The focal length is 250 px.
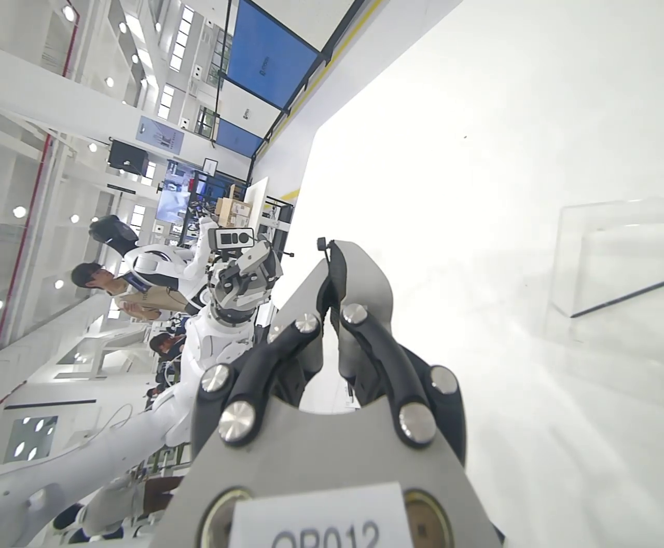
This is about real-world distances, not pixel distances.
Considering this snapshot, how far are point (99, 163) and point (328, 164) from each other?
6853 millimetres

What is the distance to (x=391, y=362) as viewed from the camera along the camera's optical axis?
0.07 meters

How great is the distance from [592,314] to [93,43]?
7611mm

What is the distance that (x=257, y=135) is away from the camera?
3.99 meters

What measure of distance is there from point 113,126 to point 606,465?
19.461 ft

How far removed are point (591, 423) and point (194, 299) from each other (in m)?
1.90

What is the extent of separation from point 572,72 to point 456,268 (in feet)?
0.66

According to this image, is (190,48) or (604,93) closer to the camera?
(604,93)

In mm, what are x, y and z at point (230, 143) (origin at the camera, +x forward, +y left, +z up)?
(4363, 1982, 2187)

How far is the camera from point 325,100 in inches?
90.29

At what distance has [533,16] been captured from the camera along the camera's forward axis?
247mm

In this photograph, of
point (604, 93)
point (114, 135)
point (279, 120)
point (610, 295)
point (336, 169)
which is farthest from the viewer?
point (114, 135)

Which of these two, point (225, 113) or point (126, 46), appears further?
point (126, 46)

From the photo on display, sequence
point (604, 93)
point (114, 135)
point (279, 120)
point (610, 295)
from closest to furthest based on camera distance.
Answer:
1. point (610, 295)
2. point (604, 93)
3. point (279, 120)
4. point (114, 135)

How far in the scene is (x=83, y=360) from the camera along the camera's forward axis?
449.9 centimetres

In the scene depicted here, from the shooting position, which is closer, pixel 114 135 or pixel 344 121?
pixel 344 121

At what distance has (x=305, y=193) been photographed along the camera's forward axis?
27.97 inches

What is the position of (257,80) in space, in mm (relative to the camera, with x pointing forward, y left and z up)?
(2868, 979, 2214)

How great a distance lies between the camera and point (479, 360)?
221 mm

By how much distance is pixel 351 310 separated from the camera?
0.279 ft

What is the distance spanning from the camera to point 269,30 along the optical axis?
2260mm

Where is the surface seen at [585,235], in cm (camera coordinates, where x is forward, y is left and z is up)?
(18.1, -19.2, 1.8)

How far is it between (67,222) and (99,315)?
2037 millimetres
